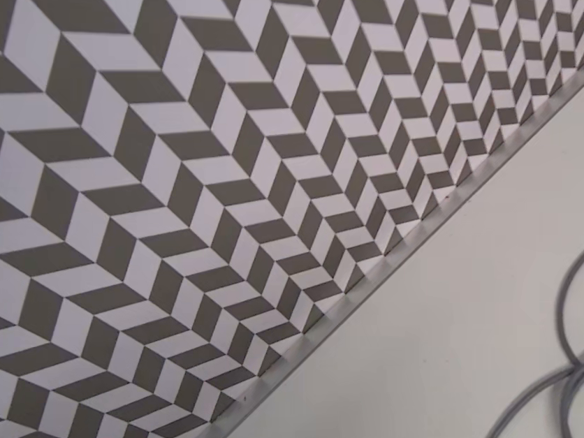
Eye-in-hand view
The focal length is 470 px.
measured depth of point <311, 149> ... 39.1 cm.
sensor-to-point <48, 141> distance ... 32.1 cm.
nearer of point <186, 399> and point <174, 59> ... Point <174, 59>.
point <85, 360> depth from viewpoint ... 38.8 cm.
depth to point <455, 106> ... 43.5 cm.
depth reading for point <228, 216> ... 38.6 cm.
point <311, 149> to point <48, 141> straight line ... 15.5 cm.
